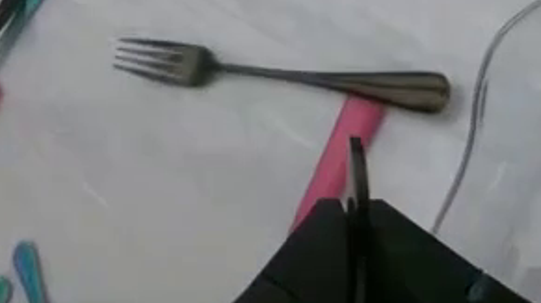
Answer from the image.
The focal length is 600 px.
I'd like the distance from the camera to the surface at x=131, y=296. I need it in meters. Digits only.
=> 0.355
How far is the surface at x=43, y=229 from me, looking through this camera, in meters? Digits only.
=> 0.403
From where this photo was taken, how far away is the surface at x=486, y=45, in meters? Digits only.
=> 0.268
